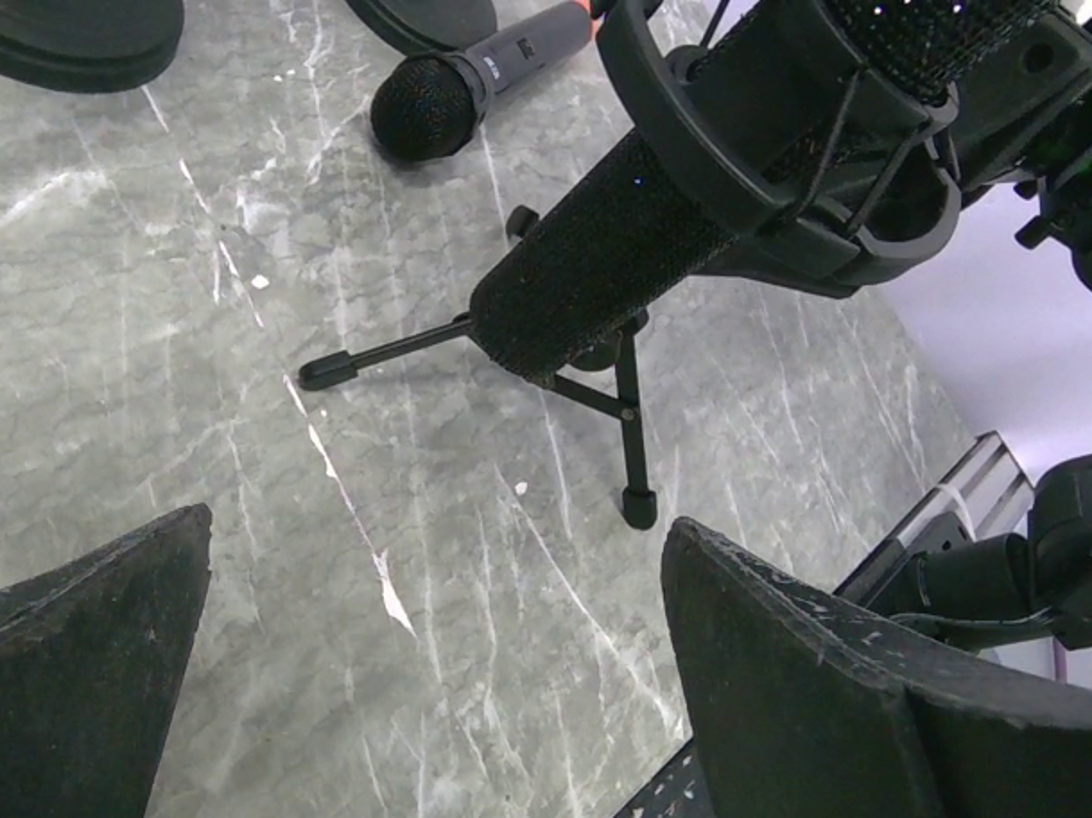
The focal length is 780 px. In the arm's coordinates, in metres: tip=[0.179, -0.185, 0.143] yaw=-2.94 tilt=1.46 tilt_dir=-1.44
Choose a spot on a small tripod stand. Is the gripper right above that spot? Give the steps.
Small tripod stand: pixel (628, 420)
Spot straight below the gripper: (211, 672)
Error right in the image: about 0.151 m
Error up in the image: about 0.125 m
Image right, in the arm's axes = (cos(yaw), sin(yaw)) = (cos(-2.94), sin(-2.94)) = (-0.980, -0.200)
Image up, in the arm's axes = (-sin(yaw), cos(yaw)) = (0.200, -0.980)
Move = error right * image right + error up * image up = 0.151 * (-0.980, -0.200) + 0.125 * (0.200, -0.980) = (-0.123, -0.153) m
Goal = tip + move = (0.179, -0.185) + (-0.123, -0.153) = (0.056, -0.338) m
Distance to move = sqrt((-0.123)^2 + (-0.153)^2) = 0.196 m
Lined up (within 0.02 m)? 0.196 >= 0.02, so no
